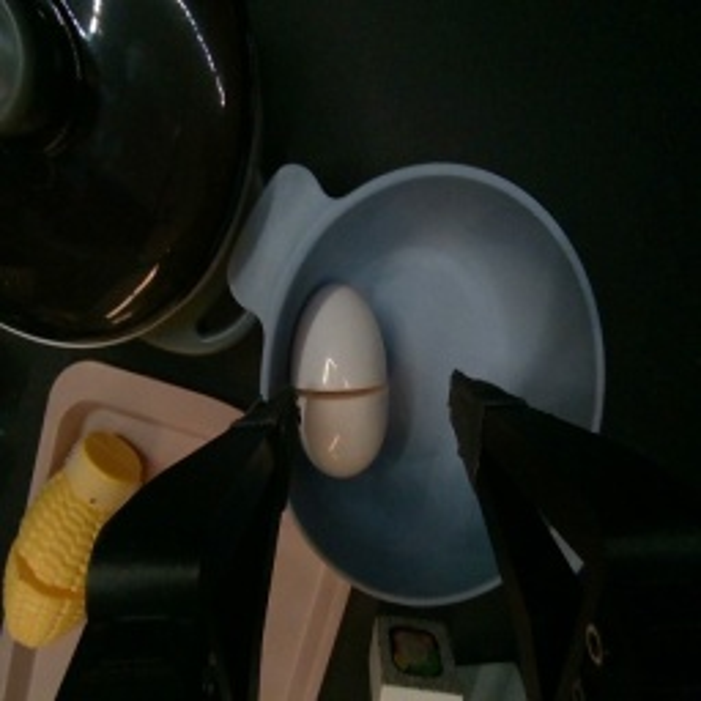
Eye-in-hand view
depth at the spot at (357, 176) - 21.6 centimeters.
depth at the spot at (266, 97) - 21.0 centimeters.
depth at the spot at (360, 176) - 21.6 centimeters.
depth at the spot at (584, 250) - 22.8 centimeters.
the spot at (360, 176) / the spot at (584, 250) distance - 12.3 centimeters.
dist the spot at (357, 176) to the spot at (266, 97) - 5.3 centimeters.
